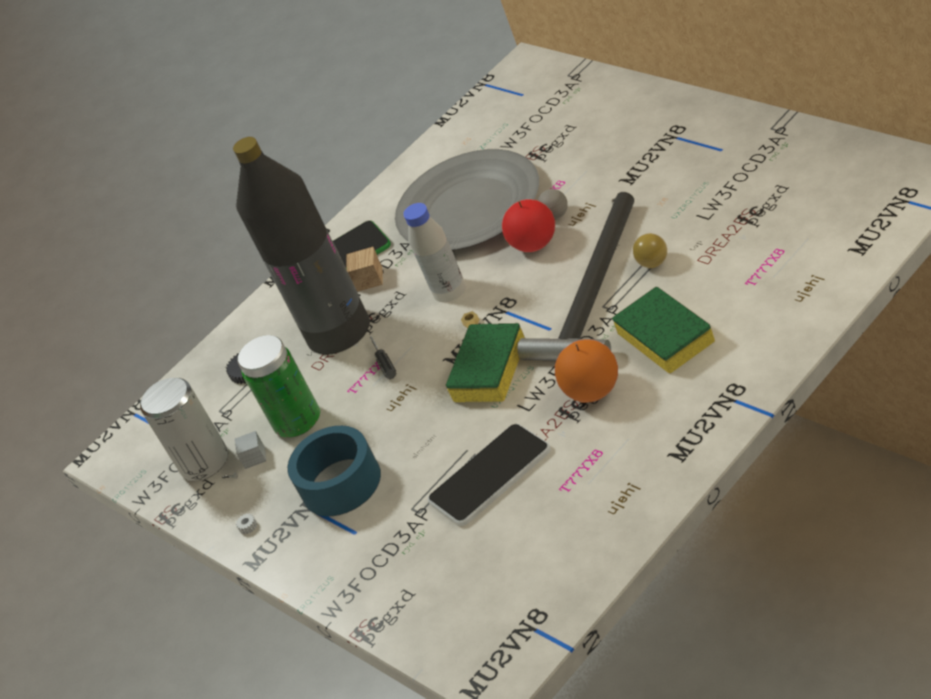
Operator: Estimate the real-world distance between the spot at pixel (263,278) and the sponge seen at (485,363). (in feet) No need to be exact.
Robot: 5
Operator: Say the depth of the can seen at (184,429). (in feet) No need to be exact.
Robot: 7
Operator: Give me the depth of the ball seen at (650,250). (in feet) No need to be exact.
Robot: 7
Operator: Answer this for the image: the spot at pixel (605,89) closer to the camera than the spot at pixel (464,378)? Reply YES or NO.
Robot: NO
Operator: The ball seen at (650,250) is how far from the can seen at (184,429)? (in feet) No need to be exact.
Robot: 2
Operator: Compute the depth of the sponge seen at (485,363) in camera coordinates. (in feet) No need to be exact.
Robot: 7
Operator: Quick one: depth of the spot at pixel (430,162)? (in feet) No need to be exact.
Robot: 8
